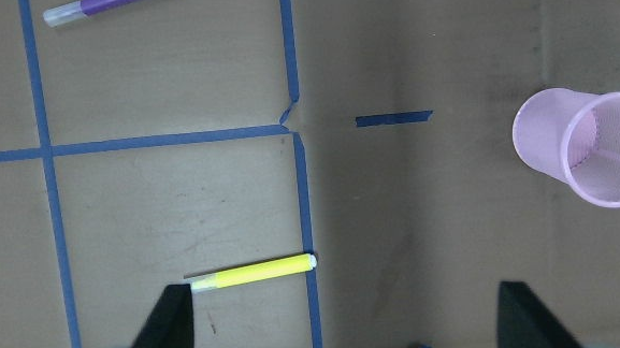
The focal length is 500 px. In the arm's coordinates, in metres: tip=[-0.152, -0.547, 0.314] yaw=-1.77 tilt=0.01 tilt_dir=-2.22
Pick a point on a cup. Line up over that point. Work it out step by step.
Cup: at (587, 140)
Spot straight below the gripper: (318, 132)
Error right in the picture: about 0.255 m
Error up in the picture: about -0.009 m
Picture right, in the arm's axes = (cos(yaw), sin(yaw)) = (cos(-1.77), sin(-1.77)) = (-0.198, -0.980)
Picture up, in the arm's axes = (-sin(yaw), cos(yaw)) = (0.980, -0.198)
Move = error right * picture right + error up * picture up = 0.255 * (-0.198, -0.980) + (-0.009) * (0.980, -0.198) = (-0.059, -0.248) m
New position = tip + move = (-0.152, -0.547) + (-0.059, -0.248) = (-0.211, -0.795) m
Length of the move = sqrt((-0.059)^2 + (-0.248)^2) = 0.255 m
Lined up before moving (within 0.02 m)? 0.255 >= 0.02, so no
